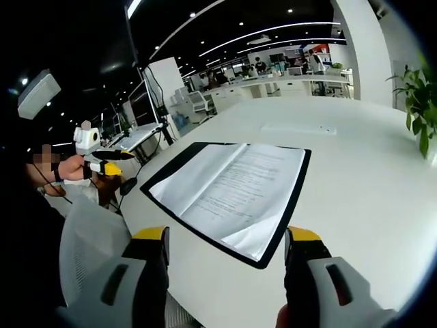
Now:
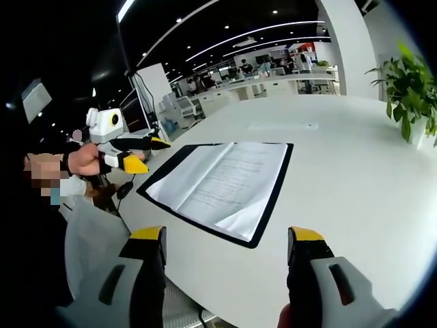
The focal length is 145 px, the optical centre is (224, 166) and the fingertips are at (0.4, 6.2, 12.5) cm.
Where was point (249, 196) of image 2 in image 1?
[262, 208]
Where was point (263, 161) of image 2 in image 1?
[279, 168]
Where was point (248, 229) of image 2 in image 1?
[259, 249]
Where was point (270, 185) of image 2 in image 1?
[285, 197]
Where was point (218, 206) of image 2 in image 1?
[226, 217]
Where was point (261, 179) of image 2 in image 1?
[276, 189]
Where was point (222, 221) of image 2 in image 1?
[231, 236]
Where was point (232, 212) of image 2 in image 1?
[242, 226]
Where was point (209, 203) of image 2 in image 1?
[217, 213]
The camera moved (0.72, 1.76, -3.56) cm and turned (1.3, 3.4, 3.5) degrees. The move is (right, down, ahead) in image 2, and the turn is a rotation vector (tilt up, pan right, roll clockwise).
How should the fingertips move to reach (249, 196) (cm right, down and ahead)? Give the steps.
Same point in image 1: (262, 208)
Lens distortion: too large to triangulate
Depth by eye ≈ 28.1 cm
Right of the camera ≈ 5.0 cm
Down from the camera ≈ 5.9 cm
Offset = (right, down, depth) - fingertips = (5.0, 5.9, 28.1) - (0.4, 6.2, 12.5) = (4.6, -0.3, 15.6) cm
Between the fingers? no
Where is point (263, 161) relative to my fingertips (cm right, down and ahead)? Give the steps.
Same point in image 1: (279, 168)
Lens distortion: small
Corrected for the turn = (279, 168) rotated by (-1.3, -3.4, -3.5) degrees = (270, 168)
Parallax in x = 270 - 263 = 7 px, too small to triangulate
Depth by eye ≈ 36.0 cm
Right of the camera ≈ 10.1 cm
Down from the camera ≈ -1.4 cm
Offset = (right, down, depth) - fingertips = (10.1, -1.4, 36.0) - (0.4, 6.2, 12.5) = (9.7, -7.6, 23.5) cm
Between the fingers? no
